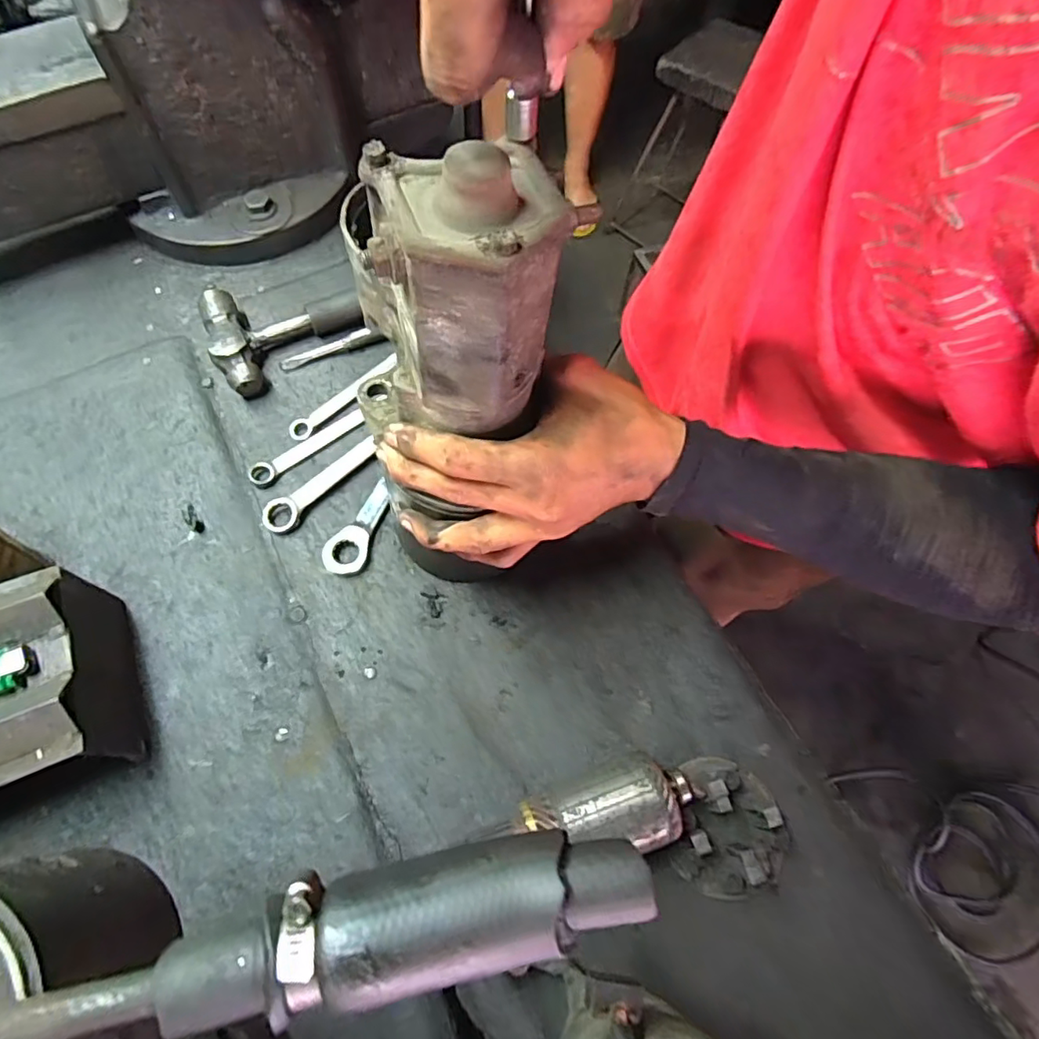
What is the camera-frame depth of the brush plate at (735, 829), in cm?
35.7
